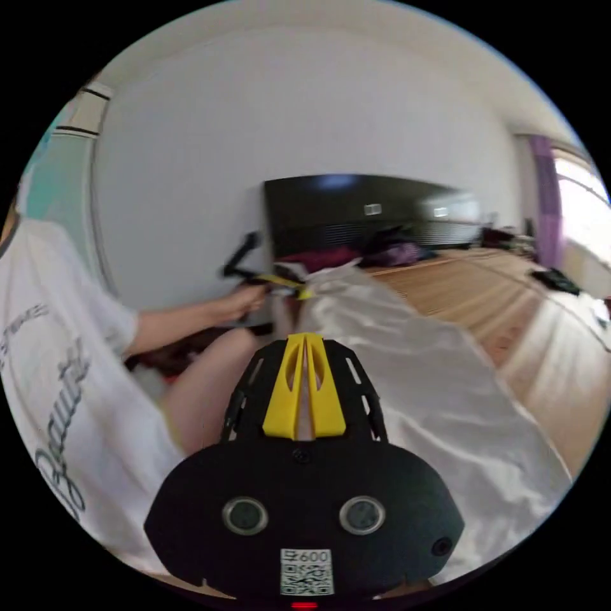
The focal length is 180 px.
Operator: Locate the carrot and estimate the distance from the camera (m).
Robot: There isn't a carrot in this view.
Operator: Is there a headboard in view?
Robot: Yes.
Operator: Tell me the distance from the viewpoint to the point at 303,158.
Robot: The point at 303,158 has a depth from the camera of 1.82 metres.
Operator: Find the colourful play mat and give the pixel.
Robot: There isn't a colourful play mat in this view.
